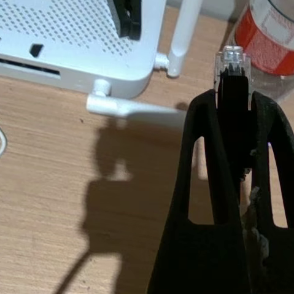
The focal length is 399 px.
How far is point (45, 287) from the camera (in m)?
0.257
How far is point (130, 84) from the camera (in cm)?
30.3
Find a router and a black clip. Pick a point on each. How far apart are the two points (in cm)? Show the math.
Router: pixel (14, 0), depth: about 30.5 cm
Black clip: pixel (124, 6), depth: about 31.6 cm
Gap across the image: about 8.2 cm
Depth gap = 31.6 - 30.5 = 1.1 cm
Distance = sqrt(gap across the image^2 + depth gap^2) = sqrt(8.2^2 + 1.1^2) = 8.3 cm
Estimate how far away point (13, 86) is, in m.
0.313
